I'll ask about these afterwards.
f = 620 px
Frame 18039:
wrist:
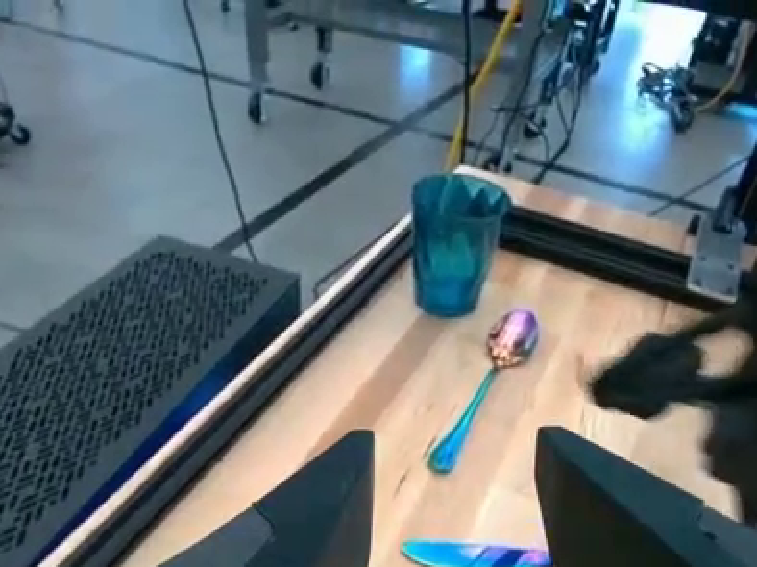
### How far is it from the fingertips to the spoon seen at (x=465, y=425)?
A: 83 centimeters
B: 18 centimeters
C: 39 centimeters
C

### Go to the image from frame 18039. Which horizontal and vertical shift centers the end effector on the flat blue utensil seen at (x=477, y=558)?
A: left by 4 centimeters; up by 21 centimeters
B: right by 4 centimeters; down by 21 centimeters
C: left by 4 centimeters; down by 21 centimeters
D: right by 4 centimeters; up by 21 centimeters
B

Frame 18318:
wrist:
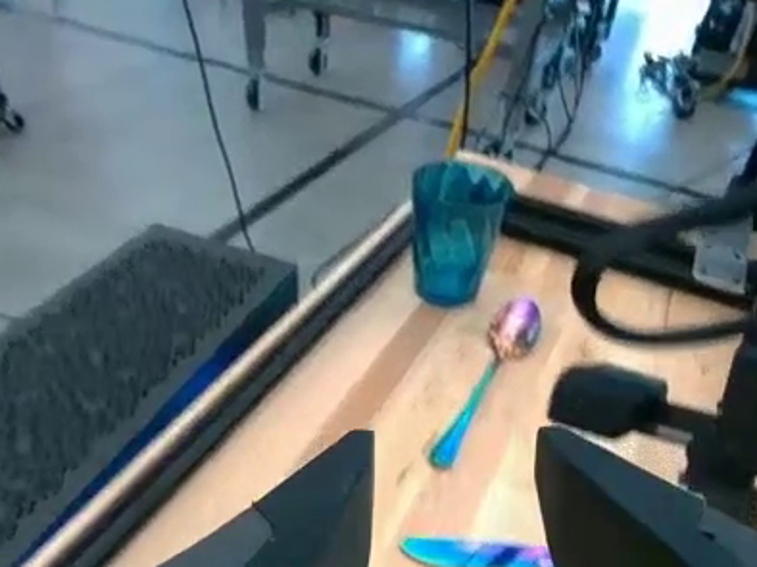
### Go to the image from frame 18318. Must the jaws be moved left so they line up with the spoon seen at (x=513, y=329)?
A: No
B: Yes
A

